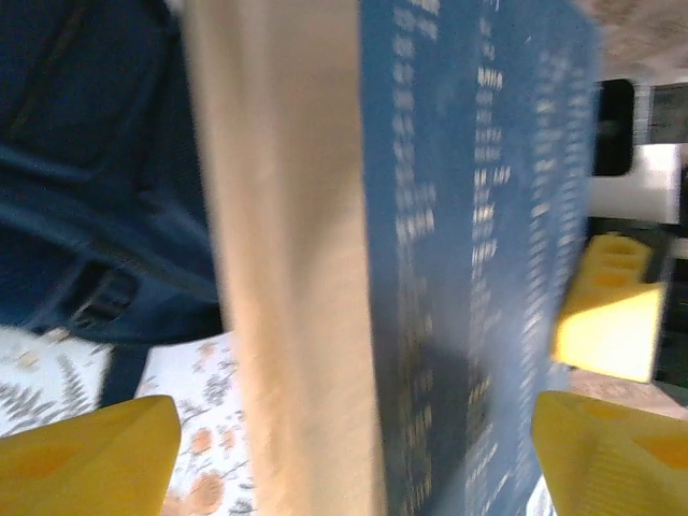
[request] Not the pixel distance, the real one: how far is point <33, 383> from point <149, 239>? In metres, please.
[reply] Looks like 0.103 metres.
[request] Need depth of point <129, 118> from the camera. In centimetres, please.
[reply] 22.1 centimetres, roughly.
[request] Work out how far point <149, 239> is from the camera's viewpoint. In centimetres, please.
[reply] Around 24.7 centimetres.
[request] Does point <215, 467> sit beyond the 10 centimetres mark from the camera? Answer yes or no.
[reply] Yes.
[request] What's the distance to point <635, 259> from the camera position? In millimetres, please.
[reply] Looks like 148 millimetres.
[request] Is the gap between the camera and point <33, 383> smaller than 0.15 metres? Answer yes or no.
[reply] No.
